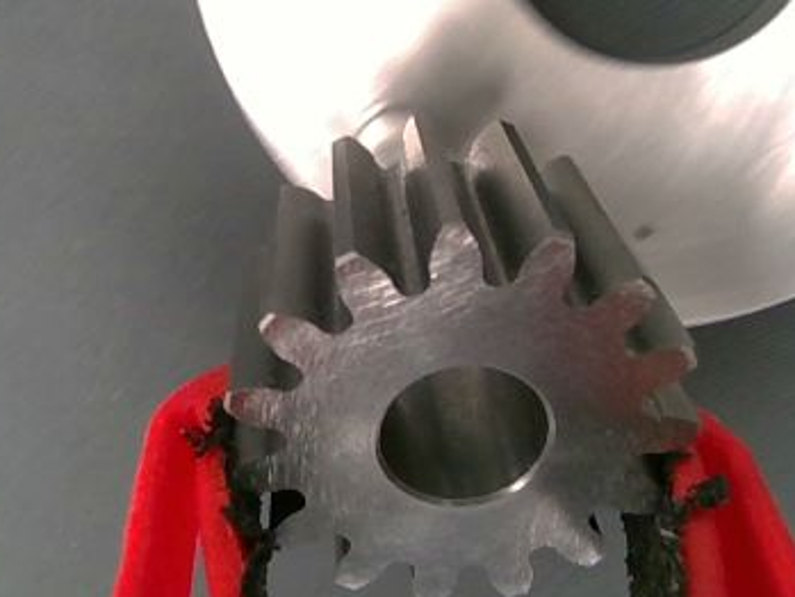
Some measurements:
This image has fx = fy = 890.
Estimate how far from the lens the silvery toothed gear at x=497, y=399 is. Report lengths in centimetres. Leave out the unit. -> 8.4
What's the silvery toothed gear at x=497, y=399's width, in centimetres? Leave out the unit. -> 3.8
